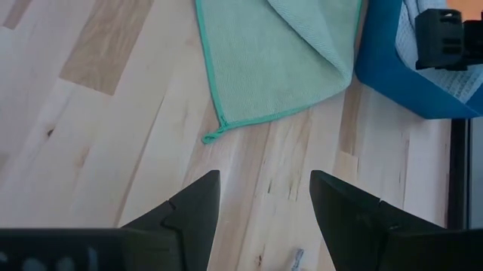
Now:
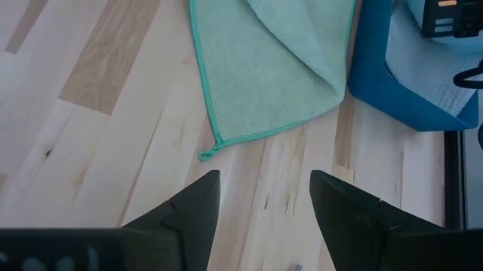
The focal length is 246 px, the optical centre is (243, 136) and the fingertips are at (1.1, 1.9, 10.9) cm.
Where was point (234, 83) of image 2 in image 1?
[238, 64]
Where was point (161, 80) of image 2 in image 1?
[163, 61]
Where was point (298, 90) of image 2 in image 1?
[304, 74]
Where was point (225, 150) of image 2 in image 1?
[229, 133]
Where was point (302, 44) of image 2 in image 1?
[309, 25]
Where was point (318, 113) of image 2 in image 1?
[324, 97]
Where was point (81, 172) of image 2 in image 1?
[83, 153]
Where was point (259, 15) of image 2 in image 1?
out of view
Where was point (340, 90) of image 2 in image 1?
[347, 75]
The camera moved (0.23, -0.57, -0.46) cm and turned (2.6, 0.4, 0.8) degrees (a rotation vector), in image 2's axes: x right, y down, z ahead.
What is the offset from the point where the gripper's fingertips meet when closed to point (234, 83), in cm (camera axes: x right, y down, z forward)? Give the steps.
Same point in image 1: (238, 64)
Lens distortion: small
Corrected for the turn = (238, 64) rotated by (-2.6, -0.4, -0.8) degrees = (235, 76)
Shift in y = 76 - 83 = -7 px, too small to triangulate
Depth by eye ~ 28.6 cm
Right of the camera = (x - centre x) * depth / focal length = (234 - 243) * 28.6 / 246 = -1.0 cm
Down from the camera = (y - centre y) * depth / focal length = (83 - 136) * 28.6 / 246 = -6.2 cm
From the fingertips = (right, down, depth) - fingertips = (-1.0, -6.2, 28.6) - (1.1, 1.9, 10.9) = (-2.1, -8.1, 17.7) cm
Between the fingers? no
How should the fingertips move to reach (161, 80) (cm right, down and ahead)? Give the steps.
Same point in image 1: (163, 61)
Lens distortion: small
Corrected for the turn = (163, 61) rotated by (-2.6, -0.4, -0.8) degrees = (161, 74)
Shift in y = 74 - 80 = -6 px, too small to triangulate
Depth by eye ~ 25.8 cm
Right of the camera = (x - centre x) * depth / focal length = (161 - 243) * 25.8 / 246 = -8.6 cm
Down from the camera = (y - centre y) * depth / focal length = (80 - 136) * 25.8 / 246 = -5.9 cm
From the fingertips = (right, down, depth) - fingertips = (-8.6, -5.9, 25.8) - (1.1, 1.9, 10.9) = (-9.7, -7.8, 14.9) cm
Between the fingers? no
